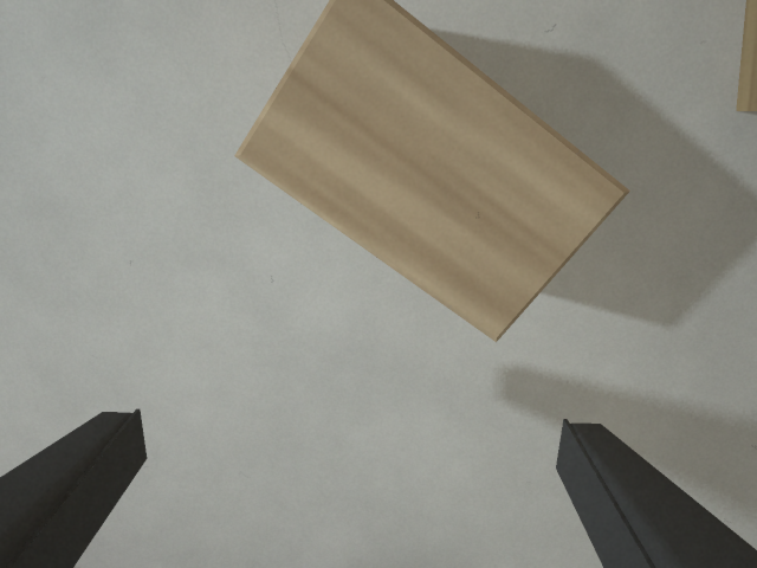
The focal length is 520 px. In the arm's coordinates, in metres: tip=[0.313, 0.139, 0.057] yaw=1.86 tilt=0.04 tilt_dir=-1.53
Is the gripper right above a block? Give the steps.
Block: pixel (427, 162)
Spot straight below the gripper: (373, 305)
Gap right in the image ~ 0.012 m
Gap up in the image ~ 0.050 m
Image right, in the arm's axes = (cos(yaw), sin(yaw)) = (cos(1.86), sin(1.86)) = (-0.285, 0.958)
Image up, in the arm's axes = (-sin(yaw), cos(yaw)) = (-0.958, -0.285)
Move = gap right * image right + gap up * image up = 0.012 * (-0.285, 0.958) + 0.050 * (-0.958, -0.285) = (-0.051, -0.003) m
New position = tip + move = (0.313, 0.139) + (-0.051, -0.003) = (0.262, 0.136) m
Length of the move = sqrt((-0.051)**2 + (-0.003)**2) = 0.051 m
Lined up (within 0.02 m)? 0.051 >= 0.02, so no
